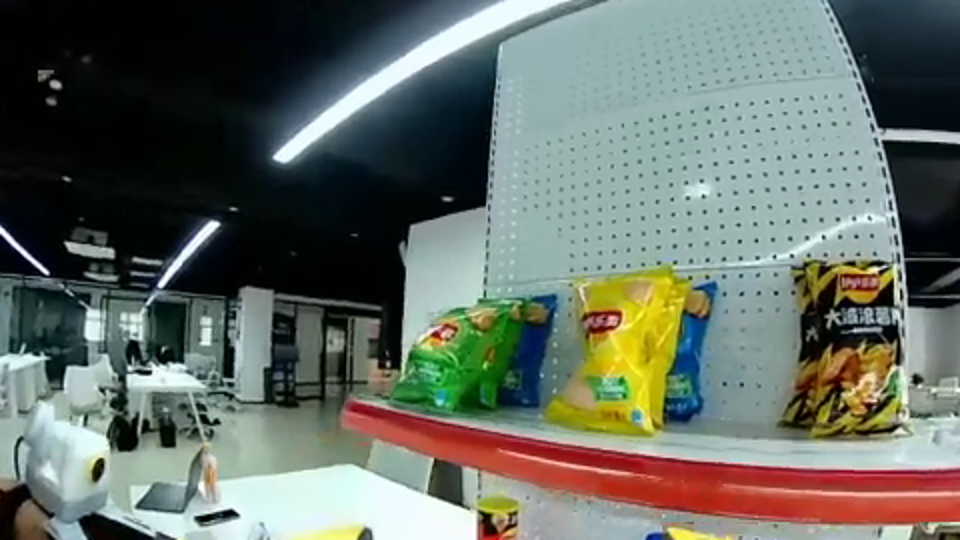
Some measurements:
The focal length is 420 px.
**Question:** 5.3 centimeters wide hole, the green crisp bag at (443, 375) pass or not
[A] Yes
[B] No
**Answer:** [B] No

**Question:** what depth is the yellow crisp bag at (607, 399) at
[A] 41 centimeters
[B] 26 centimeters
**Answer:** [A] 41 centimeters

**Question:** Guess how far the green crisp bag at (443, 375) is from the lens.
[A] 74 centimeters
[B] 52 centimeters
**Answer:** [B] 52 centimeters

